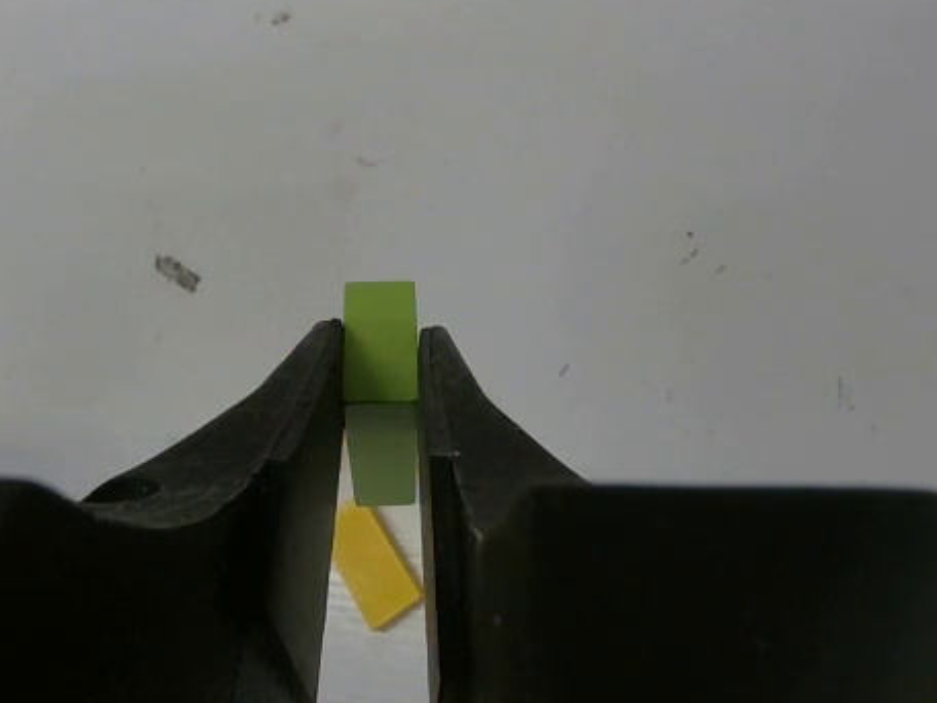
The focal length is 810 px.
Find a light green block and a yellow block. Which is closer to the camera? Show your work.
Light green block: pixel (379, 309), depth ~ 14.2 cm
Yellow block: pixel (383, 586), depth ~ 33.2 cm
Comparison: 14.2 < 33.2
Closer to the camera: light green block
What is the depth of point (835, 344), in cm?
34.8
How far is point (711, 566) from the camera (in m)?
0.032
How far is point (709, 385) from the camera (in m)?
0.351
